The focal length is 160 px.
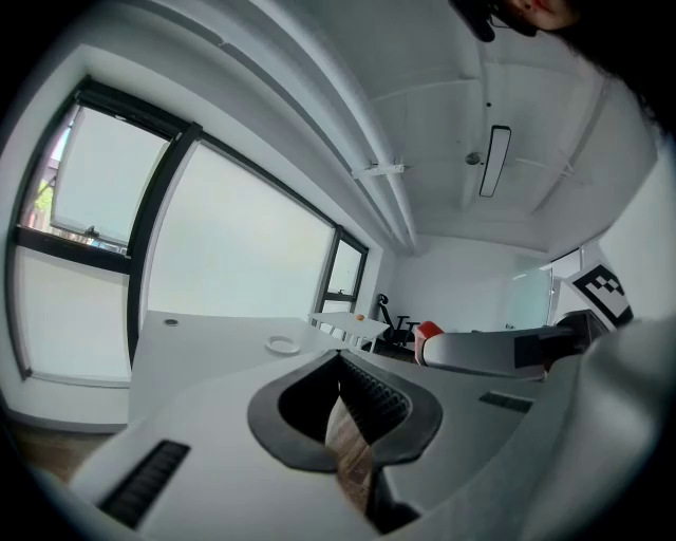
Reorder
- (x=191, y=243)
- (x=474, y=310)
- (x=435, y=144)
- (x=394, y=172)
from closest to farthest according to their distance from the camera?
1. (x=191, y=243)
2. (x=394, y=172)
3. (x=435, y=144)
4. (x=474, y=310)

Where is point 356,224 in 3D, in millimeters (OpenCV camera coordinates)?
(201, -516, 1724)

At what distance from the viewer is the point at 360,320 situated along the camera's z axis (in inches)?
64.25

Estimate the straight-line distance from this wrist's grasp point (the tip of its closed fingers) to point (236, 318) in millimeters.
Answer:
874

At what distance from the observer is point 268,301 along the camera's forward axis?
1359mm

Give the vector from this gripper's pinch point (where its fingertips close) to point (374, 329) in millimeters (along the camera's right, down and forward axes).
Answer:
(320, 477, 1272)

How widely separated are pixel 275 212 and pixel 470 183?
291.5cm

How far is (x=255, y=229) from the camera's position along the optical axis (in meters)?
1.154

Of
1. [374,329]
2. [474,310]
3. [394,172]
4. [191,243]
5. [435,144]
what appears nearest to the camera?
[191,243]

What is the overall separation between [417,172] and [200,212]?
10.067 feet

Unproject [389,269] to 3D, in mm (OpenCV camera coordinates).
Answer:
(946, -17, 2888)

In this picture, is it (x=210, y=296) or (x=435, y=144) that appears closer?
(x=210, y=296)

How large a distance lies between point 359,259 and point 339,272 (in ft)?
1.779

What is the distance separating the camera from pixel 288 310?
1566mm

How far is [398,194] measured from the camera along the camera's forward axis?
131.5 cm

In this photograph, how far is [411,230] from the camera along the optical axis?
196.5 cm

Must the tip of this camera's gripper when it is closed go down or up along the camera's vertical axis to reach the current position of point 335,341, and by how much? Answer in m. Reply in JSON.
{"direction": "down", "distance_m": 0.342}

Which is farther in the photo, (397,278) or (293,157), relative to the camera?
(397,278)

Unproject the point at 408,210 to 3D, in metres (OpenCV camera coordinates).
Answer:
(0.742, -0.640, 1.556)

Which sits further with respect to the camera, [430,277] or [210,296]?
[430,277]

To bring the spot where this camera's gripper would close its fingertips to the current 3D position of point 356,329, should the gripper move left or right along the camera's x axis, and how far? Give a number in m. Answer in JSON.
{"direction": "right", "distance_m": 0.143}

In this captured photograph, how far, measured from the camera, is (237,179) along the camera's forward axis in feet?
3.113

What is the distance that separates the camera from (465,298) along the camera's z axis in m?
2.477

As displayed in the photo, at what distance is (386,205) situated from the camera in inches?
60.68

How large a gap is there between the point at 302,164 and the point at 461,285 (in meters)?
3.162

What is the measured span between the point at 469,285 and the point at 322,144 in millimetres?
3195

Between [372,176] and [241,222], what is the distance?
1.093 meters
